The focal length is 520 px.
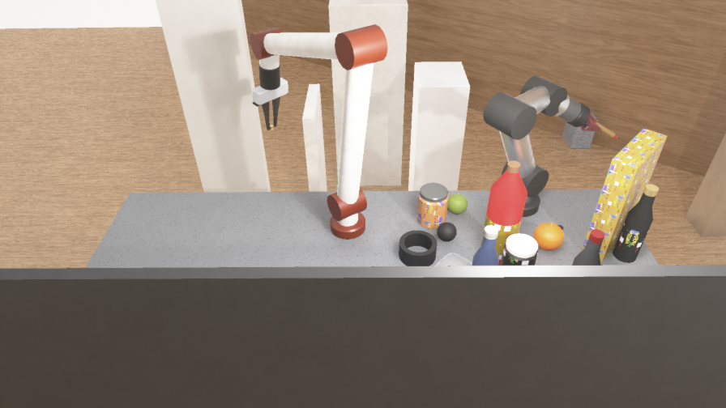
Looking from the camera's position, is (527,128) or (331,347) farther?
(527,128)

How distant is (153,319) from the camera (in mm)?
716

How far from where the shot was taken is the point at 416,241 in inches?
57.35

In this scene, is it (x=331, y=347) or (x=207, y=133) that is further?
(x=207, y=133)

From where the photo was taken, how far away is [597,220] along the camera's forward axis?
1355mm

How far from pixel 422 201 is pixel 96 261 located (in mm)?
923

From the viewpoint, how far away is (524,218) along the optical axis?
61.19 inches

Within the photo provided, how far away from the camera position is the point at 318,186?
2.70m

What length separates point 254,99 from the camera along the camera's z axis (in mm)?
1655

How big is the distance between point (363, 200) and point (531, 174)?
0.48m

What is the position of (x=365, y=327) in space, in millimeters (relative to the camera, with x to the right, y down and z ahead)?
(4, 172, 724)

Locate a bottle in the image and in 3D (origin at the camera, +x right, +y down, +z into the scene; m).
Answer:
(506, 206), at (0.346, 0.005, 1.256)

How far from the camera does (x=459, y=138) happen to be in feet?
8.30

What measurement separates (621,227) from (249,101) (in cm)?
139.9

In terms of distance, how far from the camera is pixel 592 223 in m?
1.37

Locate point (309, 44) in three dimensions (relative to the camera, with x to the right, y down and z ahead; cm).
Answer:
(-12.9, -38.8, 126.1)

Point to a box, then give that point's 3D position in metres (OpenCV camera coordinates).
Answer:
(625, 186), at (0.635, -0.042, 1.258)

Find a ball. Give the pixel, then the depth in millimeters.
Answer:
(446, 231), 1444 millimeters

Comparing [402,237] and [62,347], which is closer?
[62,347]

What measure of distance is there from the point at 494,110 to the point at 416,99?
1192mm
